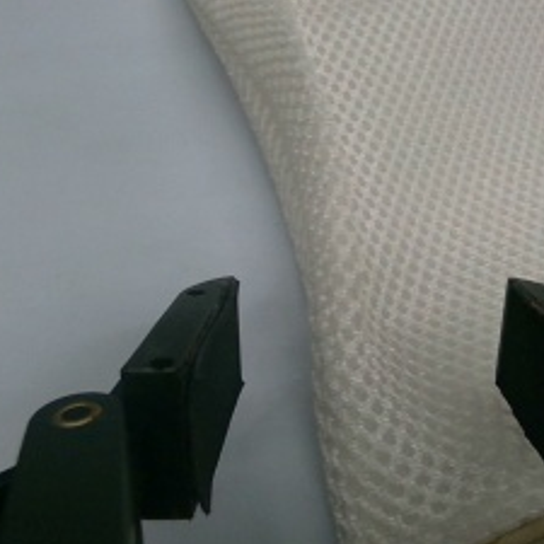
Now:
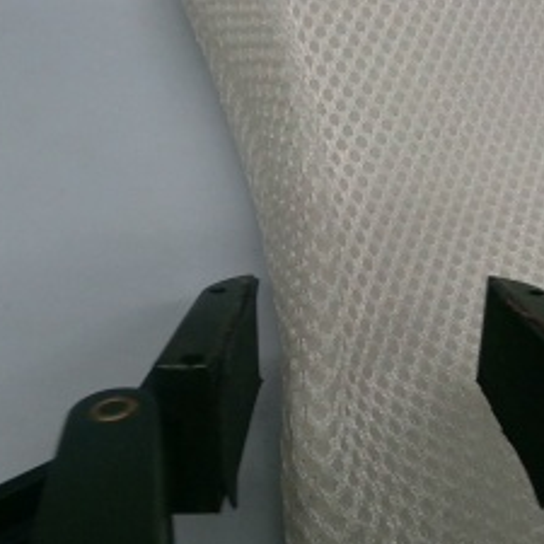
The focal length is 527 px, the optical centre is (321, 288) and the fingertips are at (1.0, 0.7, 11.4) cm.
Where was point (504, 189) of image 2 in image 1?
[504, 183]
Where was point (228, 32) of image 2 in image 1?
[245, 39]
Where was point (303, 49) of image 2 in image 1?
[312, 52]
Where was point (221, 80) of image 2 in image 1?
[237, 87]
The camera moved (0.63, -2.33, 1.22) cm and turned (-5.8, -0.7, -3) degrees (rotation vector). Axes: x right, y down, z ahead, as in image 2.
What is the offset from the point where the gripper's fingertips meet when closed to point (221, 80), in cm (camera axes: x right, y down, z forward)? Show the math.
Same point in image 1: (237, 87)
Lens distortion: small
Without the rotation = (237, 87) rotated by (5.8, 0.7, 3) degrees = (252, 19)
Shift in y = 19 - 80 = -61 px
Pixels from centre = 19 - 288 = -269 px
Depth = (focal length * move down - pixels from centre * move ahead) / shift = (527 * (-2.33) - (-269) * 1.22) / (-61) = (-1227.91 - (-328.18)) / (-61) = -899.73 / (-61) = 14.7 cm
Right of the camera = (x - centre x) * depth / focal length = (221 - 321) * 14.7 / 527 = -2.8 cm
Down from the camera = (y - centre y) * depth / focal length = (80 - 288) * 14.7 / 527 = -5.8 cm
From the fingertips = (right, down, depth) - fingertips = (-2.8, -5.8, 14.7) - (1.0, 0.7, 11.4) = (-3.8, -6.5, 3.3) cm
Between the fingers? no
